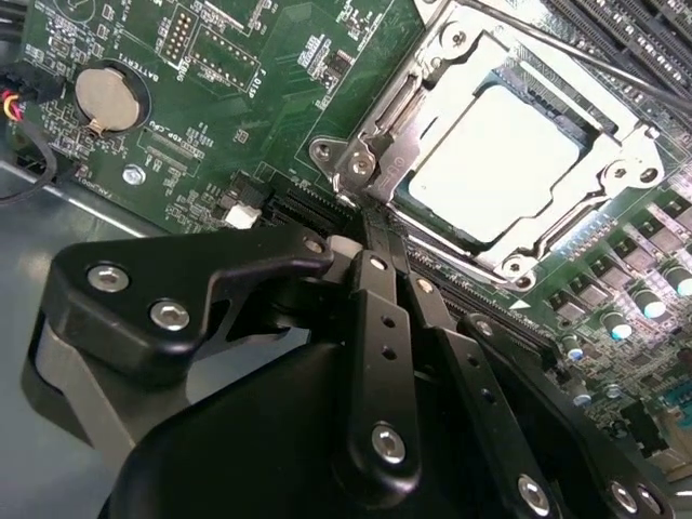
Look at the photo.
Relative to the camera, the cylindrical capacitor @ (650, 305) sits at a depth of 16.2 cm.
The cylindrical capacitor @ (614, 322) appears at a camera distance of 17.1 cm.
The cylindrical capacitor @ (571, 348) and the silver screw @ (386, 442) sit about 14.7 cm from each other.
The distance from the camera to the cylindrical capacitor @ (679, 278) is 15.7 cm.
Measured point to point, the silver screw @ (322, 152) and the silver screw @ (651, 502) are 12.3 cm apart.
